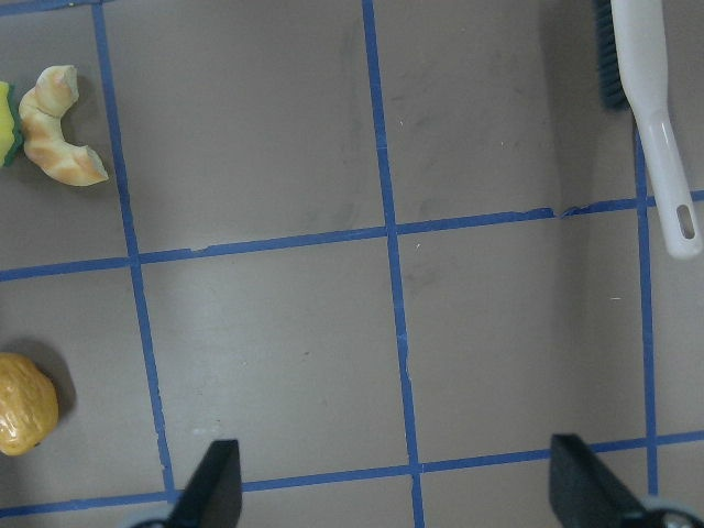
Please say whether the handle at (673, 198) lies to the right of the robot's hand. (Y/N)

Y.

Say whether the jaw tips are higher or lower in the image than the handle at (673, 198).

The jaw tips are lower in the image.

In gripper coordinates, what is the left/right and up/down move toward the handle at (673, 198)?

Go 24 centimetres to the right and 9 centimetres up.

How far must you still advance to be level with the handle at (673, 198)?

The handle at (673, 198): 26 centimetres.

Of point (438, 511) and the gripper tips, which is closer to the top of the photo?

The gripper tips are closer to the top edge than point (438, 511).

